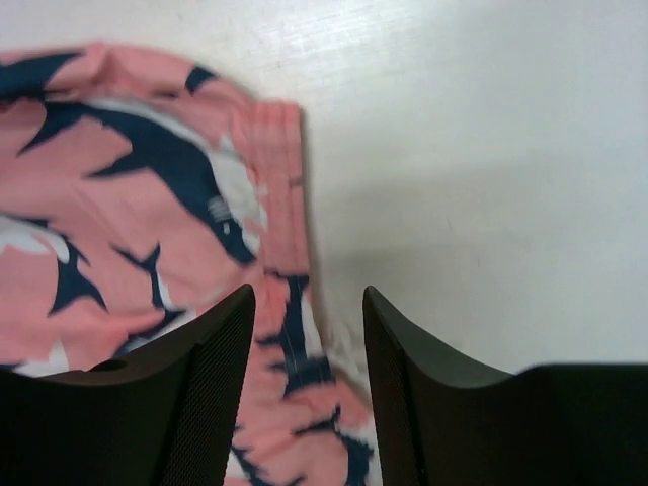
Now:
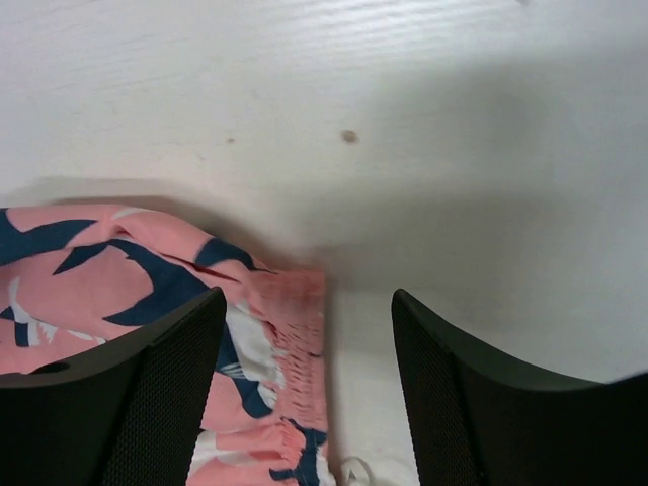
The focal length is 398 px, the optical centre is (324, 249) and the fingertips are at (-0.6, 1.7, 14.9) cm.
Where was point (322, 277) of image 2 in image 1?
[295, 103]
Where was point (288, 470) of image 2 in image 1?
[273, 337]
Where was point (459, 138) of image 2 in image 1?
out of view
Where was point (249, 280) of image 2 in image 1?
[229, 106]
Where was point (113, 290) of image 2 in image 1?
[90, 154]
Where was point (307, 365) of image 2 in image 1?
[287, 202]
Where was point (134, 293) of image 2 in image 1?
[108, 155]
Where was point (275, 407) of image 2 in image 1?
[259, 255]
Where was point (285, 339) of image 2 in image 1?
[265, 172]
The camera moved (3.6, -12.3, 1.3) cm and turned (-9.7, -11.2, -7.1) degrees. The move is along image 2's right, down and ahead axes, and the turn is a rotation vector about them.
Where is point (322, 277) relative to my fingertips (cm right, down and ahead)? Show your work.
Match in image 1: (295, 103)
Lens distortion: small
With the camera's turn undone = (295, 103) rotated by (9.7, 11.2, 7.1) degrees = (398, 21)
Shift in y = 21 − 277 = -256 px
Pixels from centre = 21 − 249 = -228 px
Depth = (focal length × move down − pixels from centre × move ahead) / shift = (398 × (-12.3) − (-228) × 1.3) / (-256) = (-4895.4 − (-296.4)) / (-256) = -4599 / (-256) = 18.0 cm
Right of the camera = (x − centre x) × depth / focal length = (322 − 324) × 18.0 / 398 = -0.1 cm
Down from the camera = (y − centre y) × depth / focal length = (277 − 249) × 18.0 / 398 = 1.3 cm
From the fingertips = (right, down, depth) − fingertips = (-0.1, 1.3, 18.0) − (-0.6, 1.7, 14.9) = (0.5, -0.4, 3.1) cm
Between the fingers? no
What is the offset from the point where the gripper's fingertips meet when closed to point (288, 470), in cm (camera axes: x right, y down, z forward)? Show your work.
Match in image 1: (273, 337)
Lens distortion: small
With the camera's turn undone = (273, 337) rotated by (9.7, 11.2, 7.1) degrees = (345, 266)
Shift in y = 266 − 470 = -204 px
Pixels from centre = 266 − 249 = 17 px
Depth = (focal length × move down − pixels from centre × move ahead) / shift = (398 × (-12.3) − 17 × 1.3) / (-204) = (-4895.4 − 22.1) / (-204) = -4917.5 / (-204) = 24.1 cm
Right of the camera = (x − centre x) × depth / focal length = (288 − 324) × 24.1 / 398 = -2.2 cm
Down from the camera = (y − centre y) × depth / focal length = (470 − 249) × 24.1 / 398 = 13.4 cm
From the fingertips = (right, down, depth) − fingertips = (-2.2, 13.4, 24.1) − (-0.6, 1.7, 14.9) = (-1.6, 11.7, 9.2) cm
Between the fingers? no
